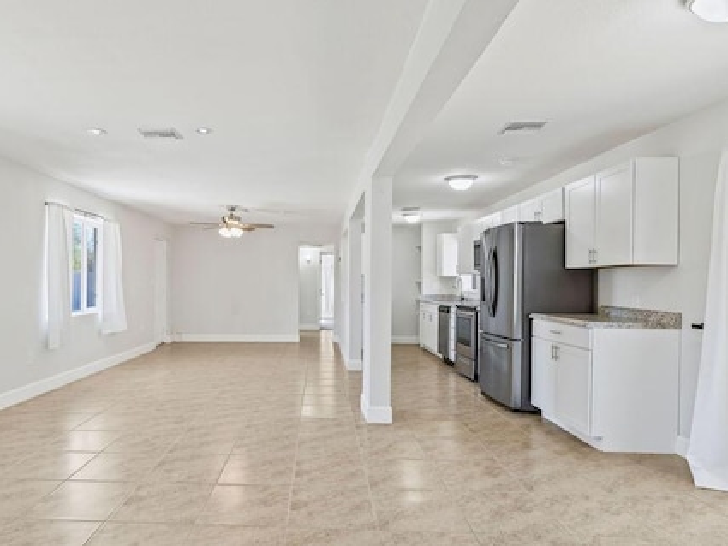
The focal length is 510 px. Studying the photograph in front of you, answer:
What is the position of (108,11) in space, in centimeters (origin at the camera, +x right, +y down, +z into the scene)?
(-116, -118, 223)

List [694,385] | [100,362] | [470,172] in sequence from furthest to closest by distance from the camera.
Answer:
[100,362] → [470,172] → [694,385]

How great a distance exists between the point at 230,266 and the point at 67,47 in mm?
8136

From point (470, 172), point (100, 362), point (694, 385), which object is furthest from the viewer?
point (100, 362)

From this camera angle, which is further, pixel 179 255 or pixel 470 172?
pixel 179 255

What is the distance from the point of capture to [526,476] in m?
3.40

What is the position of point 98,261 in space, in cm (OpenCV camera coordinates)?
(-385, -17, 693)

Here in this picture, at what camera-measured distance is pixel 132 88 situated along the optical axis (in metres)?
3.09

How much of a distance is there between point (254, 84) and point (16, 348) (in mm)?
3808

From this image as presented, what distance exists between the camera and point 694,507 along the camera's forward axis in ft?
10.1

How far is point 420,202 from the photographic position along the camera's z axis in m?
7.64

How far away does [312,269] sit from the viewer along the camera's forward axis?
45.0 ft

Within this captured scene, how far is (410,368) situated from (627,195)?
4.00 m

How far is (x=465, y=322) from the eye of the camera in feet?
22.6

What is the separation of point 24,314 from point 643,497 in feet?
18.2

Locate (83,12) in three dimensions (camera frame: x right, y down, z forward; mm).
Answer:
(-1287, -1186, 2229)

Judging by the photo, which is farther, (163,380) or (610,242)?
(163,380)

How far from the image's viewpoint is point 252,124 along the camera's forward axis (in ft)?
12.6

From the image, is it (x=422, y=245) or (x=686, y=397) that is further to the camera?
(x=422, y=245)

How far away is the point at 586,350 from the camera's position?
4.17 metres

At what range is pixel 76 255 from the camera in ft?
21.0

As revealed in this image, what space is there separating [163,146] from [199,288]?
21.0ft

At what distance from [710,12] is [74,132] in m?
4.08
